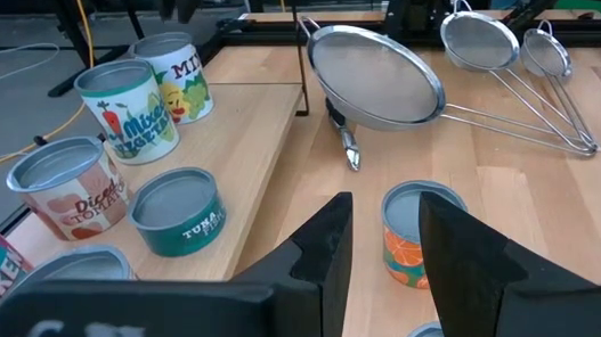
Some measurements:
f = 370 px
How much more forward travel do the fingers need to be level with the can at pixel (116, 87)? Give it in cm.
22.6 cm

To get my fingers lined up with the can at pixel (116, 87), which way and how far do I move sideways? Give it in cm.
21.8 cm to the left

